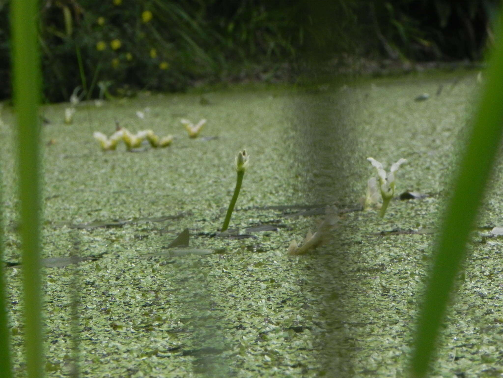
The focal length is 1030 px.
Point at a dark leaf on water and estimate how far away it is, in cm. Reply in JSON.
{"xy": [120, 222], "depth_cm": 120.9}
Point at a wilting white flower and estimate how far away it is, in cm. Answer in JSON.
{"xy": [386, 181], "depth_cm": 113.3}
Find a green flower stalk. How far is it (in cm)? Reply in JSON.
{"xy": [239, 181], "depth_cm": 98.1}
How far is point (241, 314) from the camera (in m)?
0.849
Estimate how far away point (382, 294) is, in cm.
86.9
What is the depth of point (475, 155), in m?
0.490
